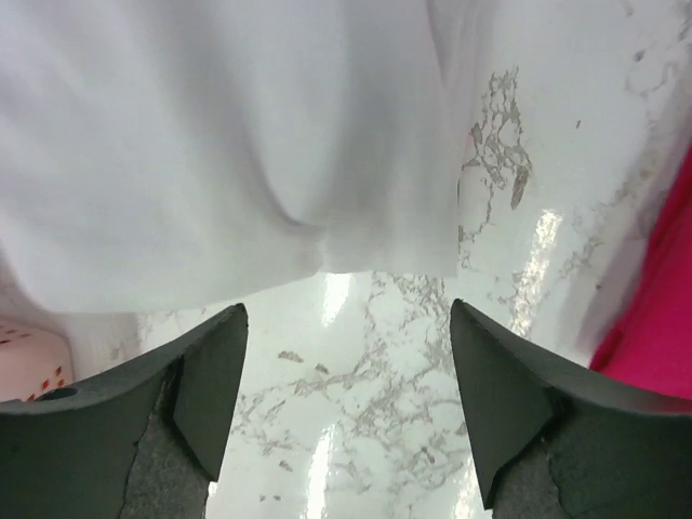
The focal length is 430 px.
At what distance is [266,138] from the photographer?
0.161 m

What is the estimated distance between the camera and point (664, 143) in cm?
18.2

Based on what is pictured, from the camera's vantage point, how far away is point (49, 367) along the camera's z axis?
27.3 cm

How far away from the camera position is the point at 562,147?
0.191 meters

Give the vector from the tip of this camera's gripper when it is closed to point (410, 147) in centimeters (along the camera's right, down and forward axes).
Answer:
(2.6, -6.6, 2.9)

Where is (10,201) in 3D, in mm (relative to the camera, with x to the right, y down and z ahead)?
(-137, -24, 168)

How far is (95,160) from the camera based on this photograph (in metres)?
0.163

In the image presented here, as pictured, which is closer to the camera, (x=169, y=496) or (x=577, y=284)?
(x=169, y=496)

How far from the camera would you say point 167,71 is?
14.5cm

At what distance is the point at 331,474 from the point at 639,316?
0.703 ft

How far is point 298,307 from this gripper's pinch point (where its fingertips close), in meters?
0.105

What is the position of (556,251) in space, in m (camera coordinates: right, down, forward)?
(0.100, -0.005, 0.207)

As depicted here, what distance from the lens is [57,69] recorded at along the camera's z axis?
14.9 cm

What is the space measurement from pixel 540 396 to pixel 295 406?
0.222m

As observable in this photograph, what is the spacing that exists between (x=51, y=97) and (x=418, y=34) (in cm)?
13.8

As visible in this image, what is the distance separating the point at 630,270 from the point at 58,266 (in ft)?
0.863

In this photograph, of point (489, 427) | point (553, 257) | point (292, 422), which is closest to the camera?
point (489, 427)

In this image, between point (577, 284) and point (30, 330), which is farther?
point (30, 330)

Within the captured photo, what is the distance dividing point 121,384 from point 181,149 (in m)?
0.105

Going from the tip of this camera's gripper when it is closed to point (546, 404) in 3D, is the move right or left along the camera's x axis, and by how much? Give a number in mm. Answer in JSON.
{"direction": "right", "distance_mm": 37}

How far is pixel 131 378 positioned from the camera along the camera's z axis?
0.271 ft

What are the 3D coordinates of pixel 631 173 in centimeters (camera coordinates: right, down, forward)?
(12.6, -3.9, 18.8)

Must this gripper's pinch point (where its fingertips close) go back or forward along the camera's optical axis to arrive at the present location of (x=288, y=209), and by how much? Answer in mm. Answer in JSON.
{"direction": "forward", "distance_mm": 29}

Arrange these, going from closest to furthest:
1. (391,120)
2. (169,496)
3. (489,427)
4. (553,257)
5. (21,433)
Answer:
(21,433) < (169,496) < (489,427) < (391,120) < (553,257)

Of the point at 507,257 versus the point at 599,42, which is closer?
the point at 599,42

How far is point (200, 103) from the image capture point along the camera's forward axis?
0.151 m
